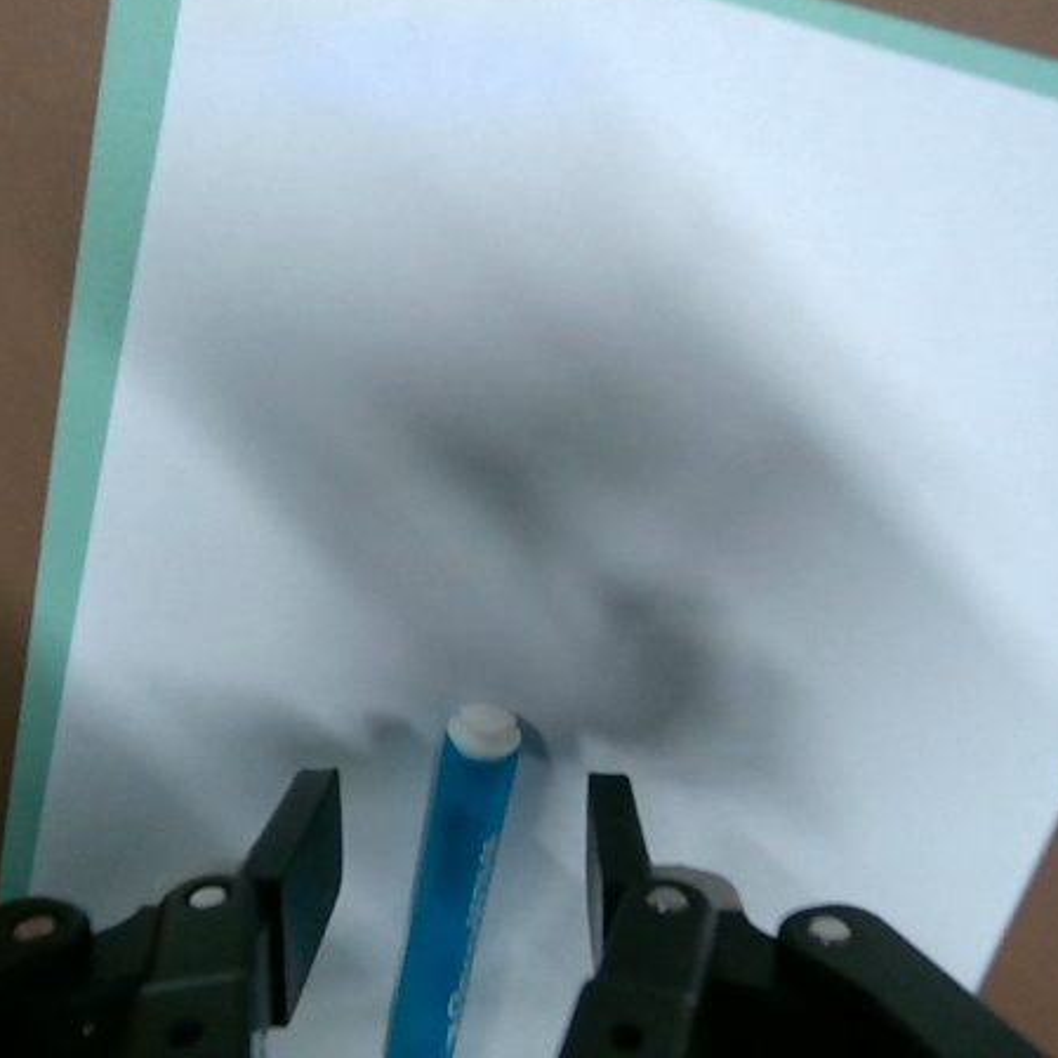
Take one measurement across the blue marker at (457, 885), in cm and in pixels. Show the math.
Actual size ≈ 1.5 cm
Edge pixels: (418, 876), (487, 892)
Size in the image = sqrt((487 - 418)^2 + (892 - 876)^2) = 71 px
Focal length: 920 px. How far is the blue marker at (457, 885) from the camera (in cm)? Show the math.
Distance from the camera = focal length * actual size / size in the image = 920 * 1.5 / 71 = 19.4 cm
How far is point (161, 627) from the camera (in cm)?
19.4
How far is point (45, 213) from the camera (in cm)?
17.7
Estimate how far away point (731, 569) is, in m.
0.183
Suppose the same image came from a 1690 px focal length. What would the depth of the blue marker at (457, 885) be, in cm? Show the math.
Distance from the camera = focal length * actual size / size in the image = 1690 * 1.5 / 71 = 35.7 cm
